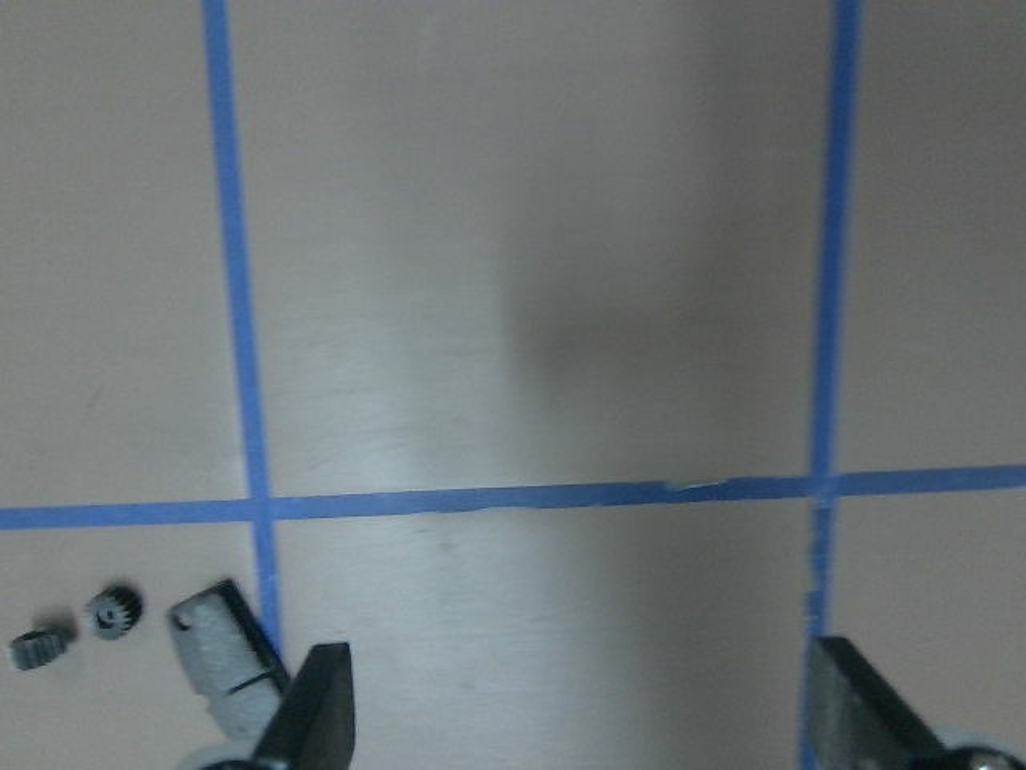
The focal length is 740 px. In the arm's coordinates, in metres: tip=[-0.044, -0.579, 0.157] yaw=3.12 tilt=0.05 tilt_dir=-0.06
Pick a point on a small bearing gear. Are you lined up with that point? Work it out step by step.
Small bearing gear: pixel (116, 610)
Spot straight below the gripper: (566, 482)
Offset right in the image ~ -0.198 m
Offset up in the image ~ -0.053 m
Image right, in the arm's axes = (cos(yaw), sin(yaw)) = (cos(3.12), sin(3.12)) = (-1.000, 0.022)
Image up, in the arm's axes = (-sin(yaw), cos(yaw)) = (-0.022, -1.000)
Move = offset right * image right + offset up * image up = -0.198 * (-1.000, 0.022) + (-0.053) * (-0.022, -1.000) = (0.199, 0.049) m
New position = tip + move = (-0.044, -0.579) + (0.199, 0.049) = (0.155, -0.530) m
Length of the move = sqrt(0.199**2 + 0.049**2) = 0.205 m
Lined up (within 0.02 m)? 0.205 >= 0.02, so no
